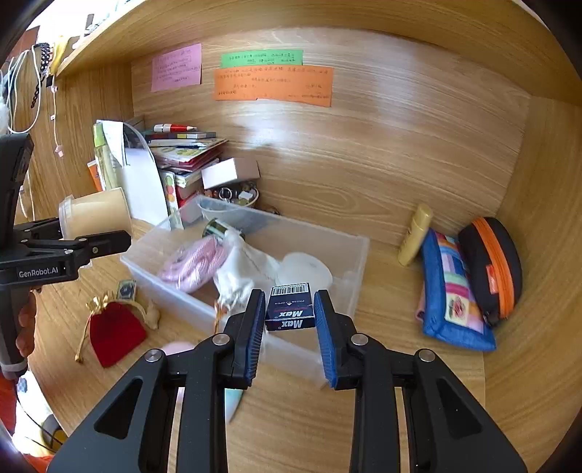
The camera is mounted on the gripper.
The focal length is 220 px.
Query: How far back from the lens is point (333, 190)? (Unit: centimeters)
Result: 36.1 centimeters
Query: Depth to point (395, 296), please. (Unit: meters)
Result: 0.287 meters
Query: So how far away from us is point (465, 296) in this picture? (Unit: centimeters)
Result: 20.3 centimeters
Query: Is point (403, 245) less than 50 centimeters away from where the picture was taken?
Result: yep
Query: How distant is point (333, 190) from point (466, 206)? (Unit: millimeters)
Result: 235 millimeters
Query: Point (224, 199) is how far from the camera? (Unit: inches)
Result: 13.6 inches
